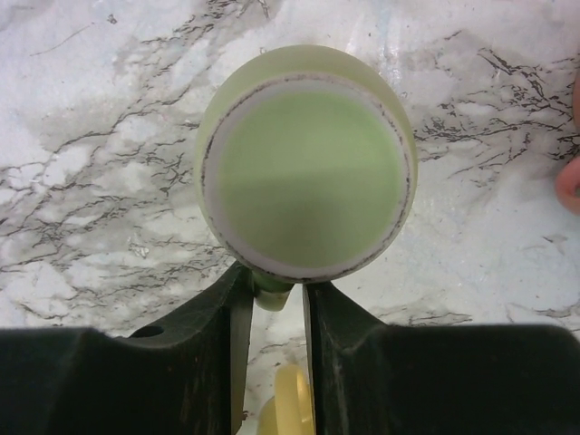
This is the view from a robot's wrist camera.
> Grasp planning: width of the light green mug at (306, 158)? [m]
0.061 m
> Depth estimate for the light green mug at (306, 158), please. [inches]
3.9 in
